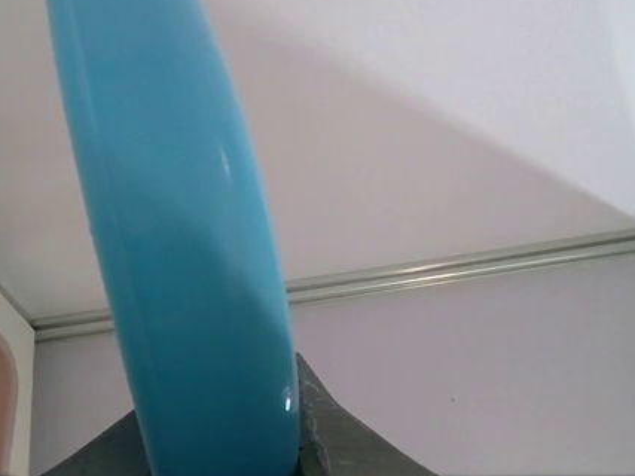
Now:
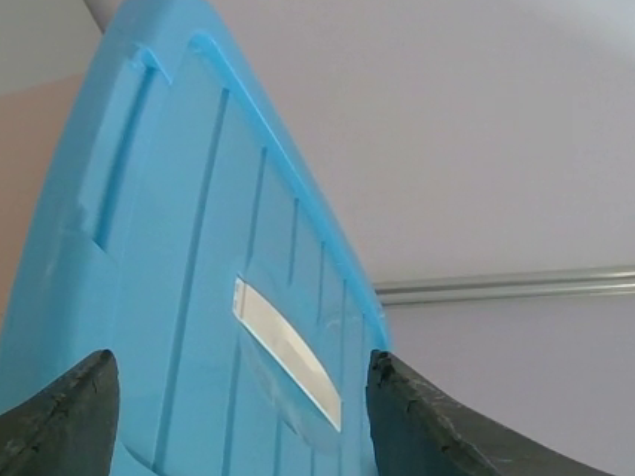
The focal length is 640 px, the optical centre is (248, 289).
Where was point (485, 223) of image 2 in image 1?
hidden
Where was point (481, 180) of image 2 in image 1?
hidden
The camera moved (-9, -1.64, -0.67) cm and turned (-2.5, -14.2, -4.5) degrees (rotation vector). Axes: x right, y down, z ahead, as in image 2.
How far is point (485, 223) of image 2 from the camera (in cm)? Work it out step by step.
Match in image 1: hidden, so can't triangulate
Depth ≈ 79.0 cm
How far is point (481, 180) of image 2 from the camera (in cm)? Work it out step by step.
Match in image 1: hidden, so can't triangulate
Depth ≈ 71.5 cm
